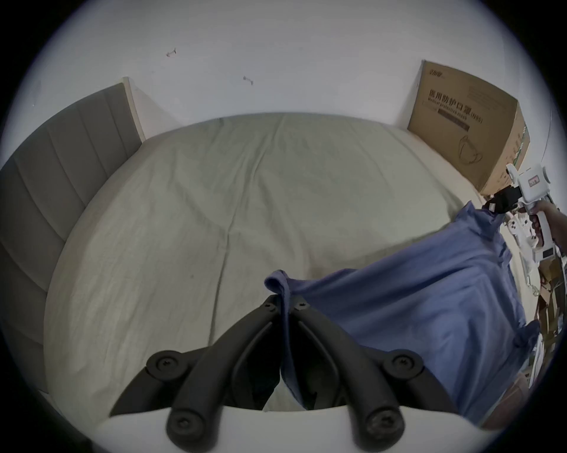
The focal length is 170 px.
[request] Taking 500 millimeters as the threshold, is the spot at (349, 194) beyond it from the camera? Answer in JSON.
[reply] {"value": false}
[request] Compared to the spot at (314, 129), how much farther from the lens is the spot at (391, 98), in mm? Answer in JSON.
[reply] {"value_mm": 119}
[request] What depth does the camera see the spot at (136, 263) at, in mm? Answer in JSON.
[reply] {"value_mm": 182}
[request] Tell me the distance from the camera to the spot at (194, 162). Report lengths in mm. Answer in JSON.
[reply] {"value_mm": 354}
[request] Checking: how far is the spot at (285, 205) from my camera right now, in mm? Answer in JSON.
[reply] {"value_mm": 252}
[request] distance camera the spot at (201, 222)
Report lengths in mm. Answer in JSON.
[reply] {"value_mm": 231}
